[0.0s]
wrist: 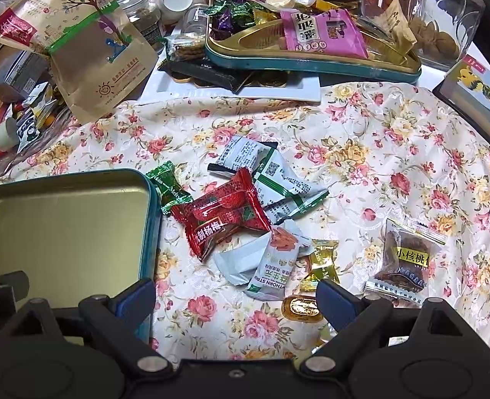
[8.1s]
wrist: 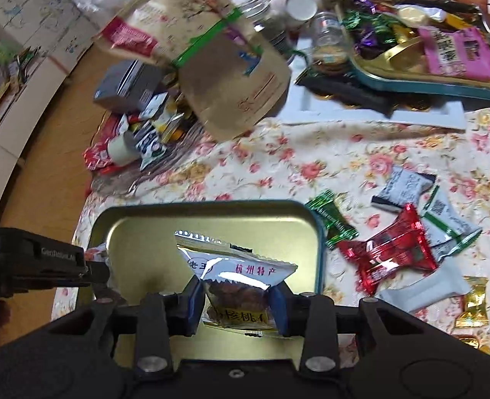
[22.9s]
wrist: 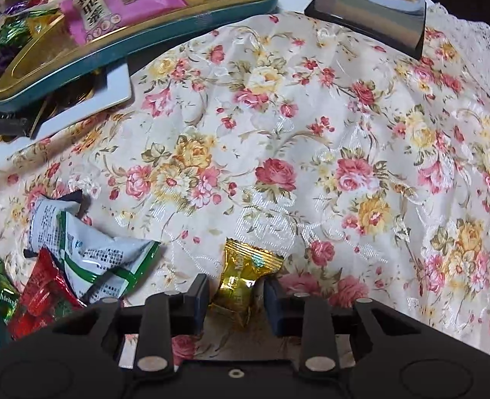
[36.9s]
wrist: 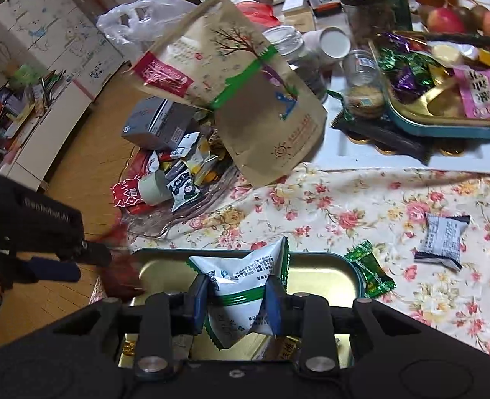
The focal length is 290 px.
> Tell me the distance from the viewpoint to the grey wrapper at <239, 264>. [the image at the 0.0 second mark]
9.1 in from the camera.
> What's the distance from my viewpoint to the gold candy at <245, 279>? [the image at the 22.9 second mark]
The depth is 5.4 in.
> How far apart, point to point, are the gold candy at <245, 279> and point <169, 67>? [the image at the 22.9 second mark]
It comes to 6.9 in.
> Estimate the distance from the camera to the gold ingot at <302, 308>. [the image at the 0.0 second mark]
8.4 in or so.
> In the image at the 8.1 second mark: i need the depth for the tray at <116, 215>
The depth is 14.8 in.
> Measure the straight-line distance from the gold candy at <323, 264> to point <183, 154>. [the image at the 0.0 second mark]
roughly 7.4 in
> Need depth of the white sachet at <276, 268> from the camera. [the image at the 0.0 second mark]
Close to 8.5 in.
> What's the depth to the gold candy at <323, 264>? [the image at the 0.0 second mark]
Depth: 8.9 in.
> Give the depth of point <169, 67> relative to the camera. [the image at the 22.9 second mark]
Around 8.2 in.
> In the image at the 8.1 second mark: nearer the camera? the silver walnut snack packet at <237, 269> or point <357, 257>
The nearer one is the silver walnut snack packet at <237, 269>.
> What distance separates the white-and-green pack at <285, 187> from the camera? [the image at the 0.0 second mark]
Depth: 9.6 in.
